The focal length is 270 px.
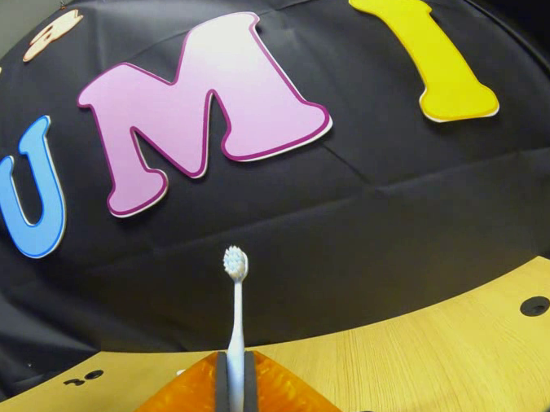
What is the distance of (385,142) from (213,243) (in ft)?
0.93

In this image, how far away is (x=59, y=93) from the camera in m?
0.34

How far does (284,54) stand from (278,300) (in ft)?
1.33

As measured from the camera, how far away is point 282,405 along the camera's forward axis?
0.07 m

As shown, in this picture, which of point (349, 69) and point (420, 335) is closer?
point (420, 335)

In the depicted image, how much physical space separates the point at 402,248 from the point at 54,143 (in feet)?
2.03

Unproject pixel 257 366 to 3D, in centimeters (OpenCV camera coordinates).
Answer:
(-0.5, 8.6, 10.2)

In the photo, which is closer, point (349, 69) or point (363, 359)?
point (363, 359)

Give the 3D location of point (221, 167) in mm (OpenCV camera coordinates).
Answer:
(-69, -59, 339)

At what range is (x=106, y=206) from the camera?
1.186 feet

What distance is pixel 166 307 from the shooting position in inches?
15.75

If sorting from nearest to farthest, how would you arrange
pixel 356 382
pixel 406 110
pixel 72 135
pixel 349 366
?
pixel 356 382 → pixel 349 366 → pixel 406 110 → pixel 72 135

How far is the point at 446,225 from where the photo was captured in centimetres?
31.8

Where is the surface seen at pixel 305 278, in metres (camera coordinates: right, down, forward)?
(0.045, 0.115, 0.357)

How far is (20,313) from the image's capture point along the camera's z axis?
0.42 meters

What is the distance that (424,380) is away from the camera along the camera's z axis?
0.18m

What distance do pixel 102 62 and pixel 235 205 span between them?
0.40 metres

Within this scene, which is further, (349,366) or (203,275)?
(203,275)

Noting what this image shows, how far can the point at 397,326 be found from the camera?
31.6cm

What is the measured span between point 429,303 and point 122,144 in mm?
552

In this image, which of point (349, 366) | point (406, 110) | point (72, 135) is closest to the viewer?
point (349, 366)

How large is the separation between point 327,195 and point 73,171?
41.6 cm

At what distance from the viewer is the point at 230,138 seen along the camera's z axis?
0.33 m
